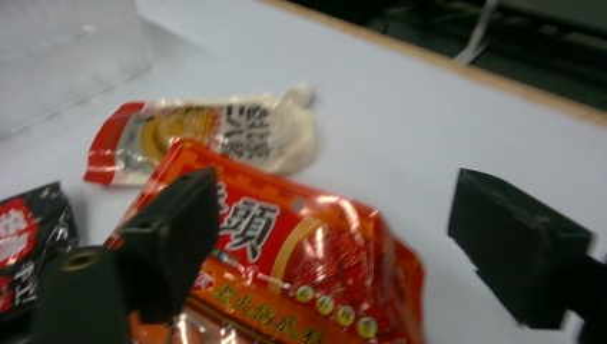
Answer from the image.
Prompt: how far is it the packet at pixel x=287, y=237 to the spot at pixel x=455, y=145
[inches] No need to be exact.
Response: 6 inches.

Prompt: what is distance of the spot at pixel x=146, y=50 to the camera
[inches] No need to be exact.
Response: 12 inches.

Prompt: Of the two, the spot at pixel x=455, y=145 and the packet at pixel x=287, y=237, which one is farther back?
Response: The spot at pixel x=455, y=145.

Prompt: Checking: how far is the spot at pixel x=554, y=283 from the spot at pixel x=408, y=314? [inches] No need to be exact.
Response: 4 inches.

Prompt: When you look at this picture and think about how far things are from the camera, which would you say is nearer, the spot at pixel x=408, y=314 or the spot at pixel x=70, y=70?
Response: The spot at pixel x=408, y=314.

